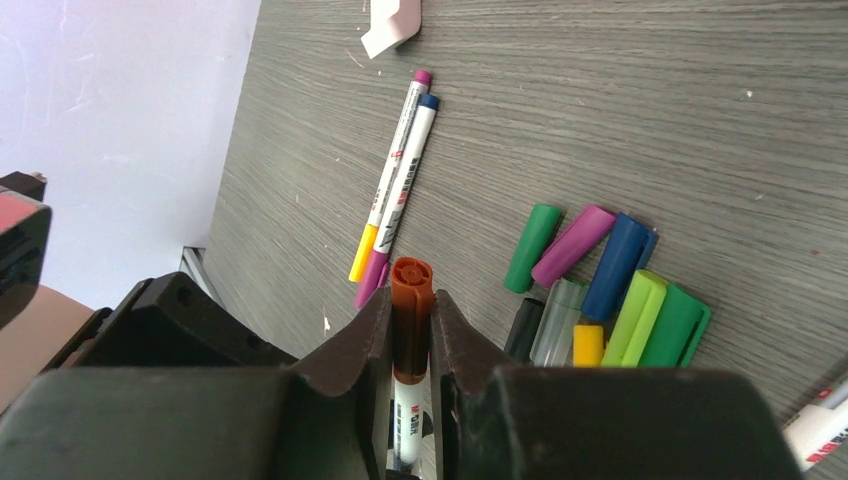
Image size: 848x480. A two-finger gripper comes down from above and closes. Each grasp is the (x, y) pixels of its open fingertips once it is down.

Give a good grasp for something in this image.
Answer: [[377, 178], [425, 200]]

